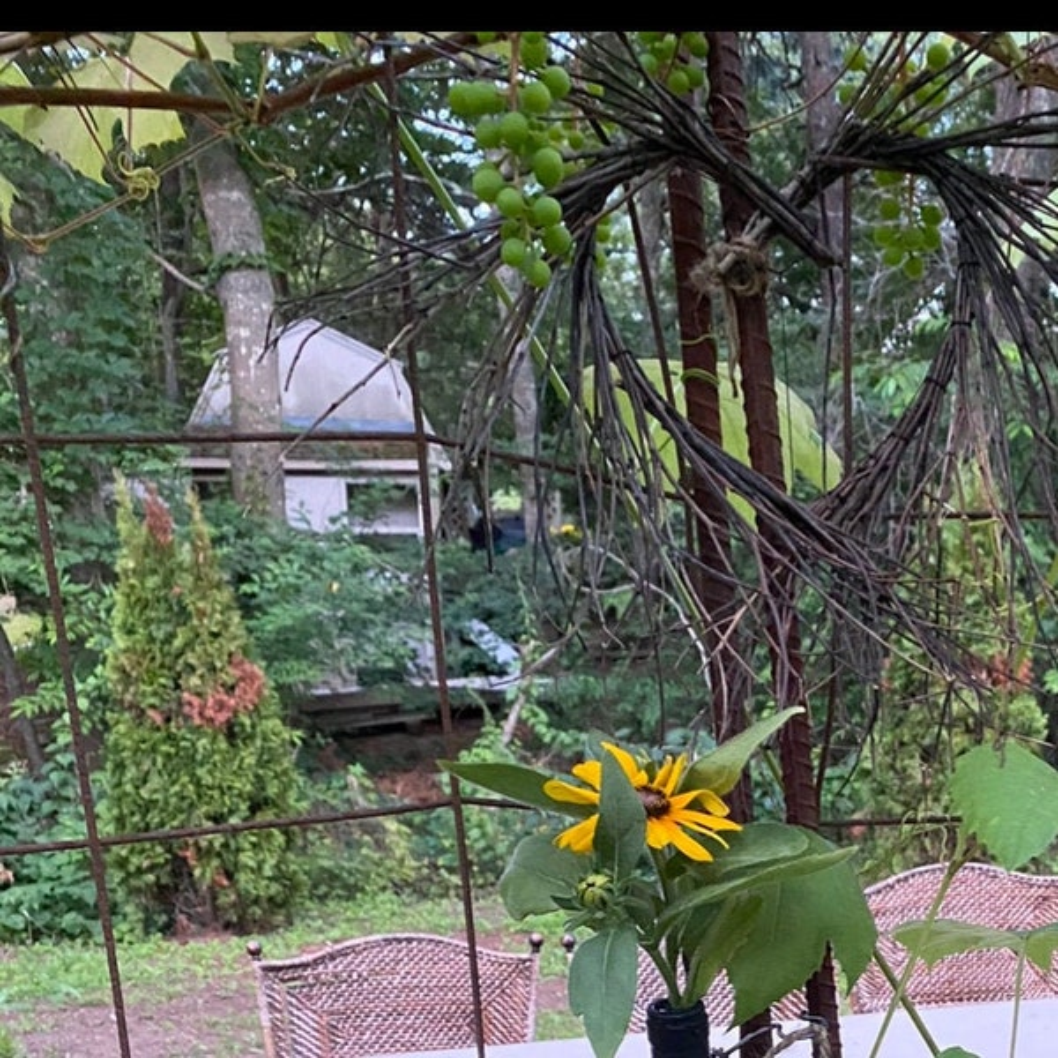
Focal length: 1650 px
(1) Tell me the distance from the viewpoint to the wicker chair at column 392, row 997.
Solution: 2951 mm.
